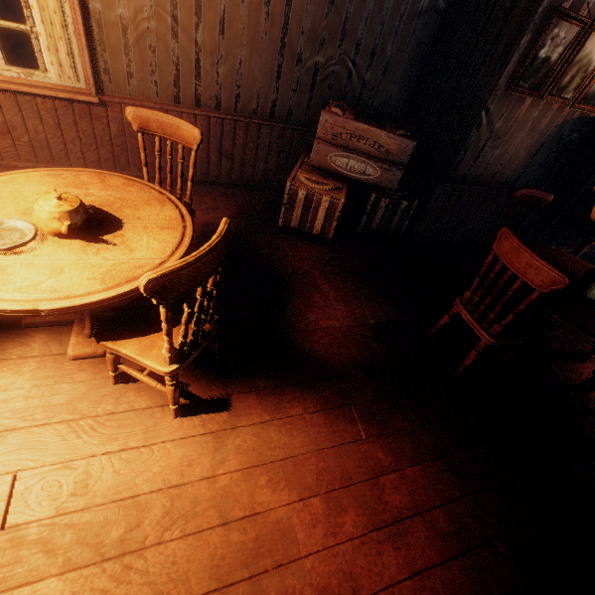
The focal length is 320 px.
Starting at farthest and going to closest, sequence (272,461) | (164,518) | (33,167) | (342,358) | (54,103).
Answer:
(33,167)
(54,103)
(342,358)
(272,461)
(164,518)

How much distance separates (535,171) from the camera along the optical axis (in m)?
4.14

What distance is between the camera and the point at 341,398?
7.84 feet

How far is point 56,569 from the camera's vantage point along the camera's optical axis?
1474 millimetres

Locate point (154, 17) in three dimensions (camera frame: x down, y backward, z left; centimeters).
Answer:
(-270, -306, 137)

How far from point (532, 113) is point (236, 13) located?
11.1ft

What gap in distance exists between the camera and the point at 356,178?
3740 millimetres

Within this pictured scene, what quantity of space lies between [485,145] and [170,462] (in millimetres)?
4356

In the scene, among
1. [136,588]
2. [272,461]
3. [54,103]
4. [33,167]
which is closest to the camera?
[136,588]

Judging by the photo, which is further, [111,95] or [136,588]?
[111,95]

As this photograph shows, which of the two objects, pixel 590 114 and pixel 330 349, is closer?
pixel 330 349

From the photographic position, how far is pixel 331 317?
117 inches

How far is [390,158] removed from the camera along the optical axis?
3.51m

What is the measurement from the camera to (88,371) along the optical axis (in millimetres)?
2144

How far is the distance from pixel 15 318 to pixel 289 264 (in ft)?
7.42

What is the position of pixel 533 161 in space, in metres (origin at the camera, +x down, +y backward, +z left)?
(-1.76, -4.00, -3.05)

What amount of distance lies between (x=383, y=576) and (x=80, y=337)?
2358mm

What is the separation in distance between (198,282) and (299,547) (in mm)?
1496

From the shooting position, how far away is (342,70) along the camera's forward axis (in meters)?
3.81

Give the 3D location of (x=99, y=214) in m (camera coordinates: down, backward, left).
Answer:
(-0.53, -2.03, 1.25)

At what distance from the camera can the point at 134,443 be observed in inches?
74.7

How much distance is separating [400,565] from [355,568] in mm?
266

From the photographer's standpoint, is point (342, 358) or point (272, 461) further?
point (342, 358)
